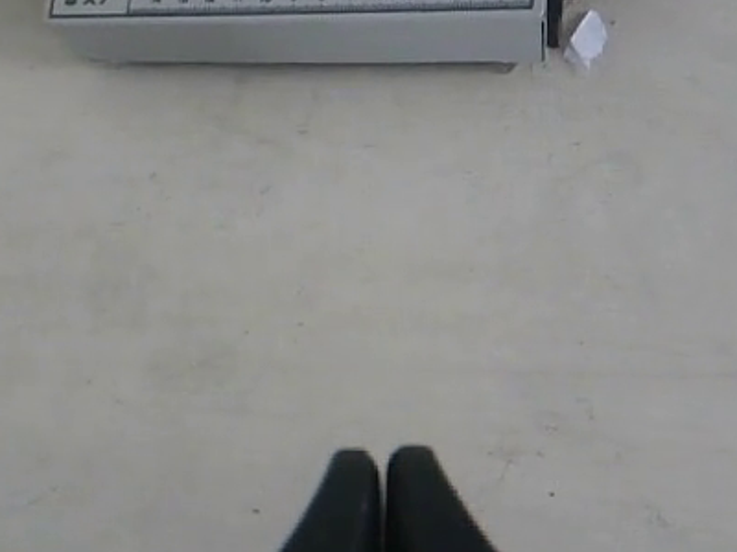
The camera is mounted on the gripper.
Prompt: Work out how far the surface at <323, 398> is from the camera's viewpoint. Use cm.
Response: 31.3 cm

Prompt: distance camera the surface at <638, 61>
Use cm.
Response: 31.7 cm

Prompt: Depth to the surface at <680, 291>, please. Use cm.
Response: 29.5 cm

